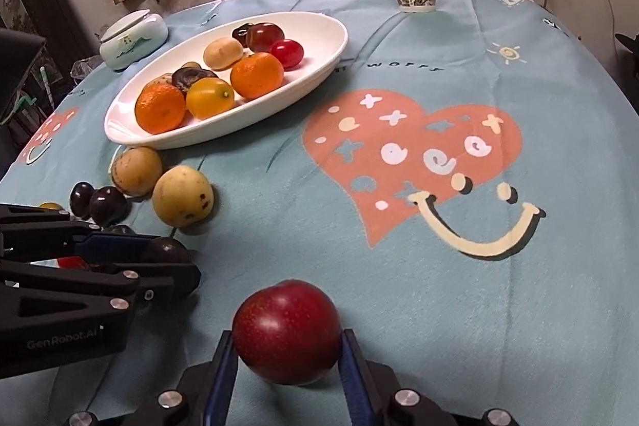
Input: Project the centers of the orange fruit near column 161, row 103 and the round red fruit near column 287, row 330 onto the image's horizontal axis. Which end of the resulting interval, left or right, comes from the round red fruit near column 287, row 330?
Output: right
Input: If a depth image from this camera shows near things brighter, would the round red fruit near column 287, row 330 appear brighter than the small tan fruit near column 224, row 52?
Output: yes
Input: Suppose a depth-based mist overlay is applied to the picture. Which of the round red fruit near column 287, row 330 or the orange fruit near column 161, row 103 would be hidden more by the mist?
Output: the orange fruit
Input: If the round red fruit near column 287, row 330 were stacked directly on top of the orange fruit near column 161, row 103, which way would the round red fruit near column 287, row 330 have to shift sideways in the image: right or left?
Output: left
